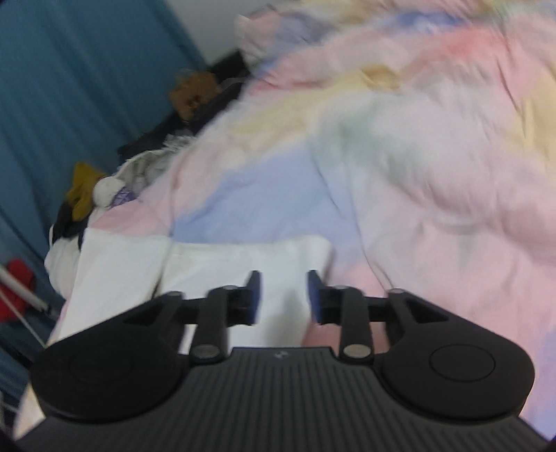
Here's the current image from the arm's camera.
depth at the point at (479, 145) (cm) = 24.4
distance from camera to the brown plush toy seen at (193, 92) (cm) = 137.0
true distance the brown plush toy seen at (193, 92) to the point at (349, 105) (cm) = 130.8
